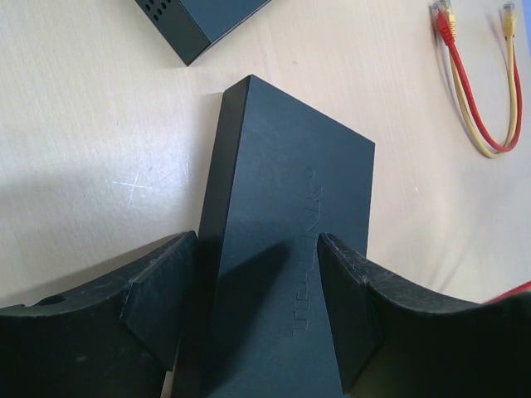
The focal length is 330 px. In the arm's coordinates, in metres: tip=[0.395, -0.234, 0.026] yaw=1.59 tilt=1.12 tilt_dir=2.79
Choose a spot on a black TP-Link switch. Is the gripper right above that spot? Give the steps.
Black TP-Link switch: at (192, 25)
Spot straight below the gripper: (255, 238)
Error right in the image ≈ -0.034 m
Error up in the image ≈ 0.090 m
Image right, in the arm's axes = (cos(yaw), sin(yaw)) = (cos(1.59), sin(1.59)) = (-0.019, 1.000)
Image up, in the arm's axes = (-sin(yaw), cos(yaw)) = (-1.000, -0.019)
Move = error right · image right + error up · image up = -0.034 · (-0.019, 1.000) + 0.090 · (-1.000, -0.019) = (-0.089, -0.036) m
New position = tip + move = (0.395, -0.234) + (-0.089, -0.036) = (0.306, -0.270) m
Distance to move = √((-0.089)² + (-0.036)²) = 0.096 m
Lined up (within 0.02 m)? 0.096 ≥ 0.02, so no
